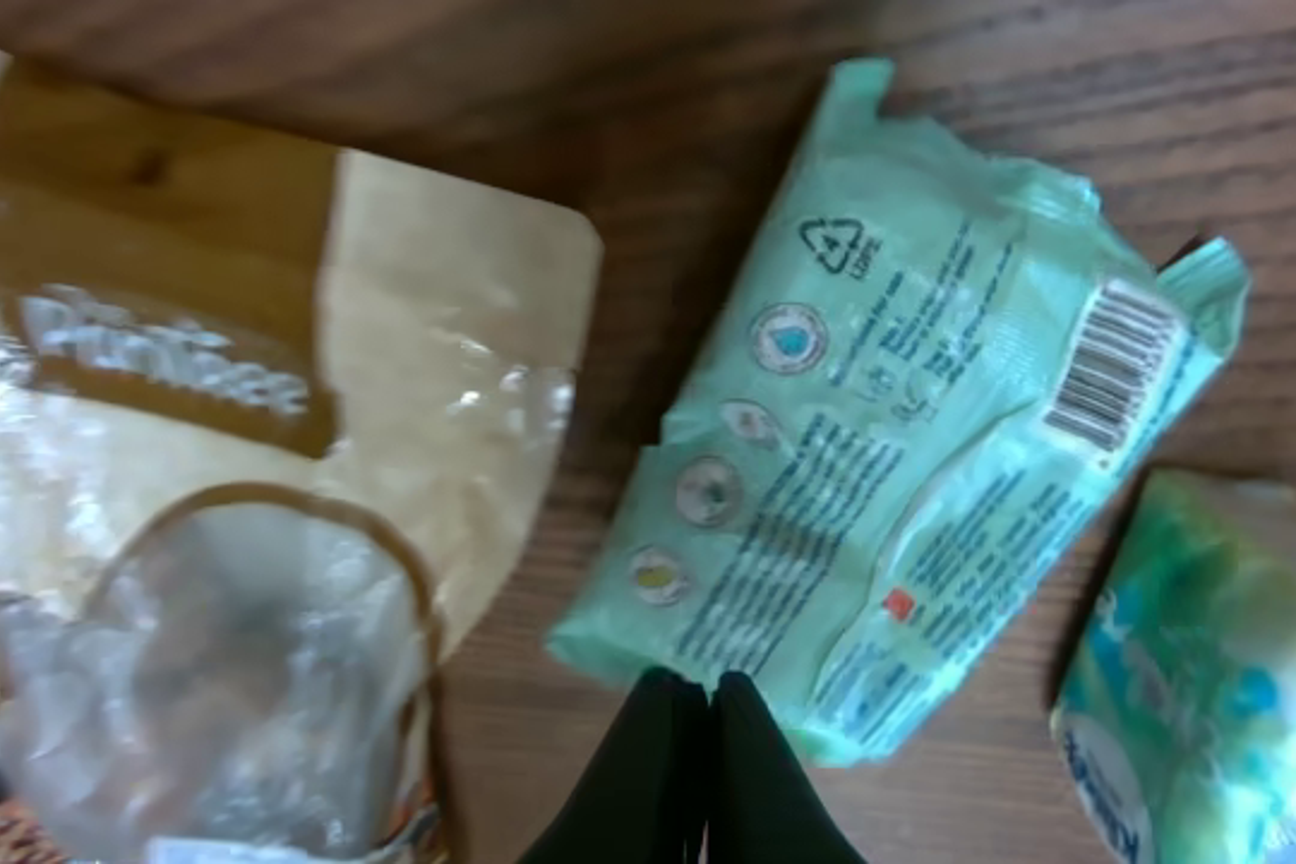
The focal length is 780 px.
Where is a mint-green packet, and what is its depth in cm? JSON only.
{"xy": [932, 481], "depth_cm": 13.5}
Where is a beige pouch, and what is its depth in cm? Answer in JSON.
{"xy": [236, 457], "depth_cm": 15.3}
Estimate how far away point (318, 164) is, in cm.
12.6
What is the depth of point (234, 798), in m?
0.177
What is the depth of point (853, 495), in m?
0.139
